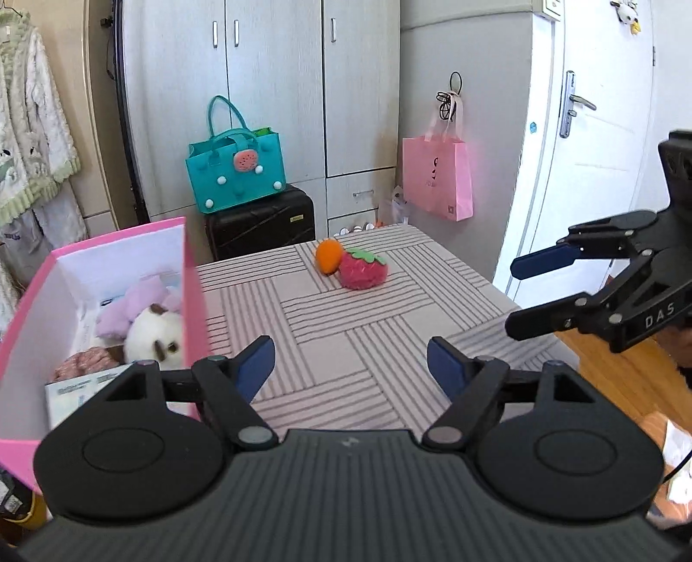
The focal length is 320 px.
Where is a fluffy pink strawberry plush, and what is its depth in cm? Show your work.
Position in the image: (361, 270)
Edge pixels: (339, 264), (385, 278)
Size in the image = sqrt((385 - 339)^2 + (278 - 264)^2) = 48 px
True size: about 6.2 cm
Distance from the camera = focal length * true size / size in the image = 320 * 6.2 / 48 = 41.3 cm
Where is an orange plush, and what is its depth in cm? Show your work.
Position in the image: (328, 256)
Edge pixels: (323, 273), (333, 239)
Size in the image = sqrt((333 - 323)^2 + (273 - 239)^2) = 35 px
True size: about 5.1 cm
Distance from the camera = focal length * true size / size in the image = 320 * 5.1 / 35 = 46.6 cm
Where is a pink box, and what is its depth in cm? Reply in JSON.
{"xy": [90, 272], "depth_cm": 32.0}
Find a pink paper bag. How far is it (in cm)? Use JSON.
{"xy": [438, 184], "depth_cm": 104.4}
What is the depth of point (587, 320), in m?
0.132
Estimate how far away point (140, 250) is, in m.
0.343
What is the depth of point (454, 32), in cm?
84.0
